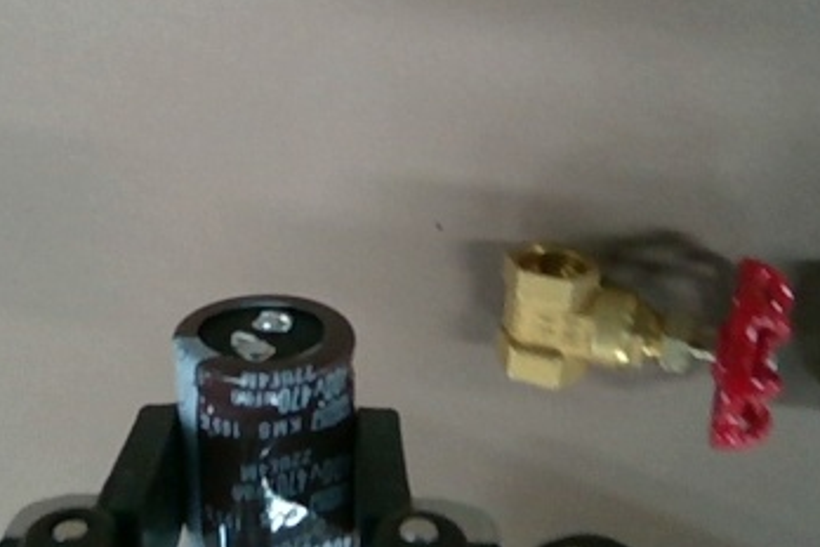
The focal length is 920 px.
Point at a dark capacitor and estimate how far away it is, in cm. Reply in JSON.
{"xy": [262, 491], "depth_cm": 14.5}
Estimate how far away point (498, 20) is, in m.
0.25
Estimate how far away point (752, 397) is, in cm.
22.2
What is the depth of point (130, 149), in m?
0.28
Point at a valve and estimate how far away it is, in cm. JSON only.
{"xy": [750, 352], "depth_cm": 22.4}
